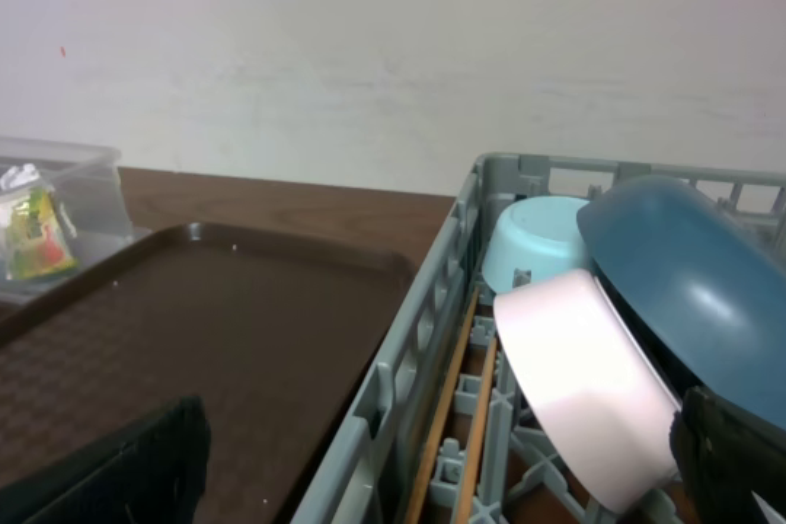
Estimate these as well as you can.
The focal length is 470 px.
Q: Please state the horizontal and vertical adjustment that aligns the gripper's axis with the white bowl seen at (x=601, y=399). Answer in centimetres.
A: Move 6.7cm right and 5.7cm down.
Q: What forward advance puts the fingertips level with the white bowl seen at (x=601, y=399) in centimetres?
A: 7.6cm in the pointing direction.
